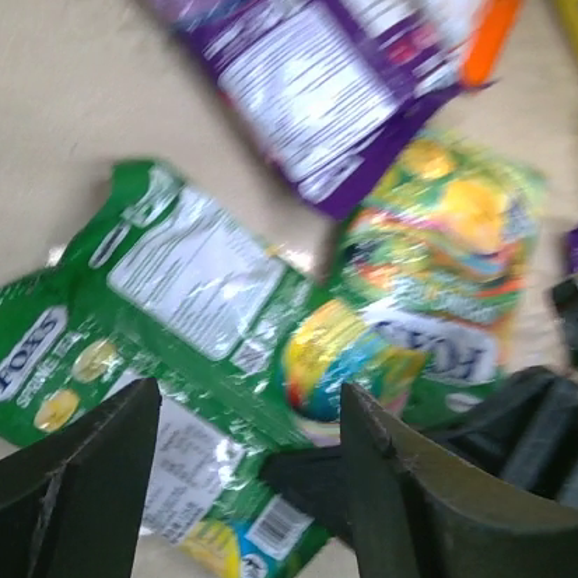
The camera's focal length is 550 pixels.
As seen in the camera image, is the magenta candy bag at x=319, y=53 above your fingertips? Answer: Yes.
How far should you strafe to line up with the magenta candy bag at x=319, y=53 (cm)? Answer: Right: 2.9 cm.
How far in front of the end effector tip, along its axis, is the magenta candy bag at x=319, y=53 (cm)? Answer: 17.0 cm.
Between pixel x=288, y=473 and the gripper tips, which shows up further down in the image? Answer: Pixel x=288, y=473.
